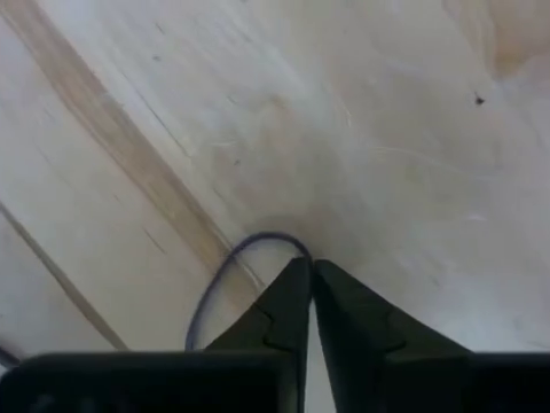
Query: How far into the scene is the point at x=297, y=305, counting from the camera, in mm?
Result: About 75 millimetres.
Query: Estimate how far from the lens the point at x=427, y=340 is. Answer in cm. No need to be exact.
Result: About 6 centimetres.
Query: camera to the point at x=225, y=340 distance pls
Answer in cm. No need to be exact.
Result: About 6 centimetres.
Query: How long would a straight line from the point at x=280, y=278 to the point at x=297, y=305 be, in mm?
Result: About 16 millimetres.
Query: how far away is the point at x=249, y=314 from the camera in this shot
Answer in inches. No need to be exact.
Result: About 3 inches.
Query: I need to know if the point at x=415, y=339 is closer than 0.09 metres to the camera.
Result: Yes.
